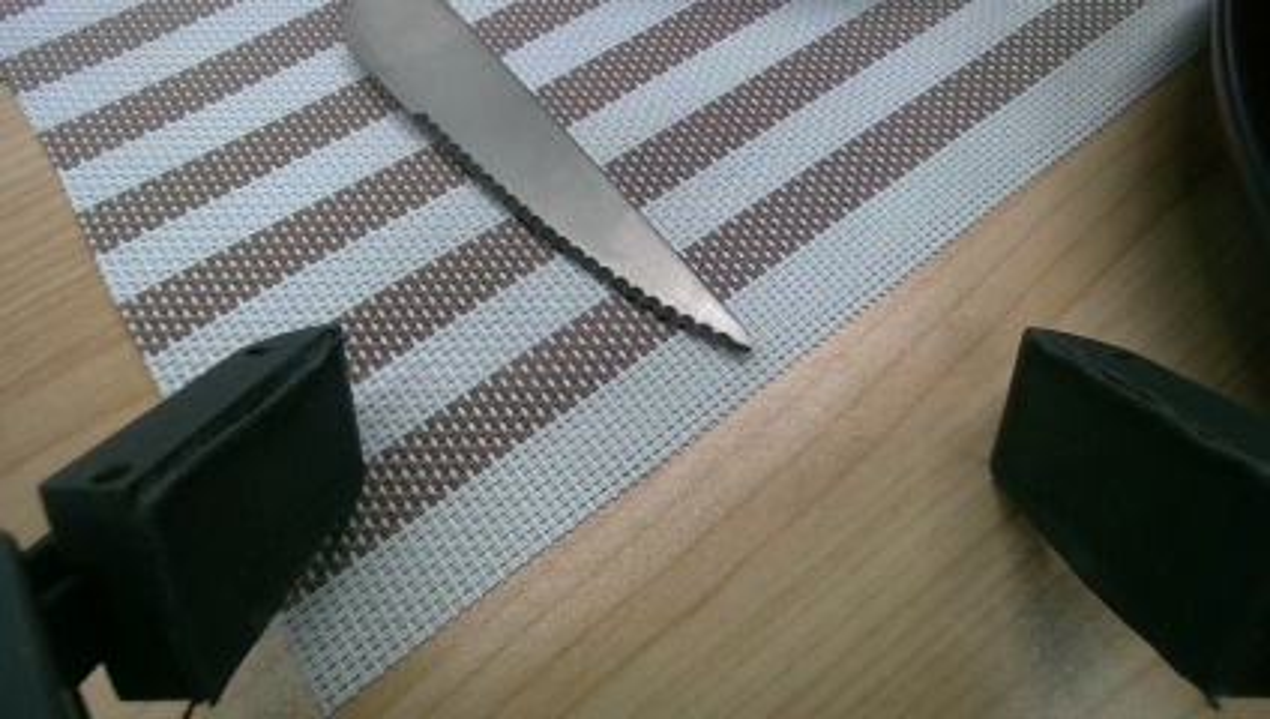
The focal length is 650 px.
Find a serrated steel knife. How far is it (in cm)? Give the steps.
Pixel: (546, 166)
Edges: (511, 212), (580, 145)
Apparent size = sqrt((580 - 511)^2 + (212 - 145)^2) = 96 px
Real size ≈ 1.8 cm
Depth = focal length * real size / apparent size = 650 * 1.8 / 96 = 12.2 cm
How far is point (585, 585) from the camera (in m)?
0.09
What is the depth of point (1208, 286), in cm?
10.8
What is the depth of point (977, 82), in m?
0.12
